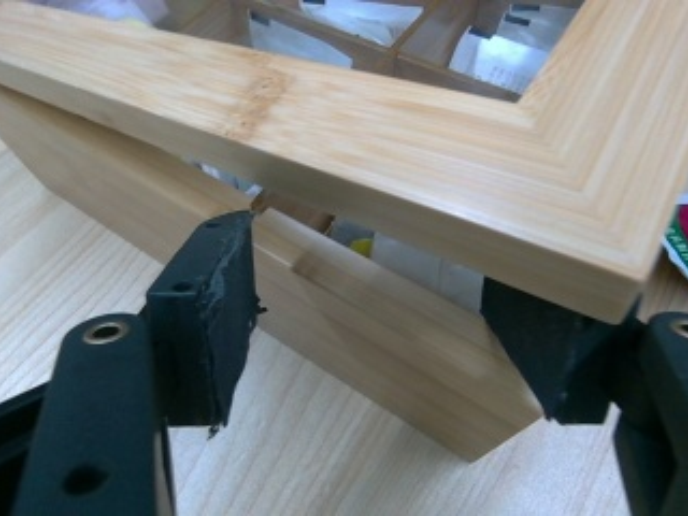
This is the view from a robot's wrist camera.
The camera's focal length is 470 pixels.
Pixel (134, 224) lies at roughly 175 mm from the camera.
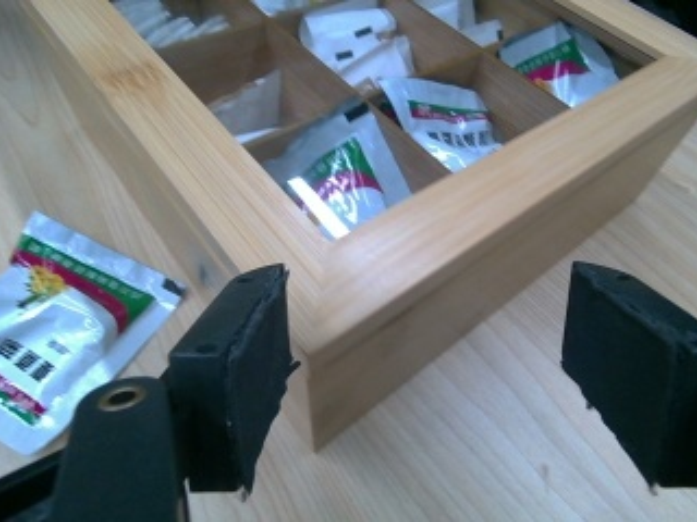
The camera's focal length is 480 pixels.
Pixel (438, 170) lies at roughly 166 mm from the camera.
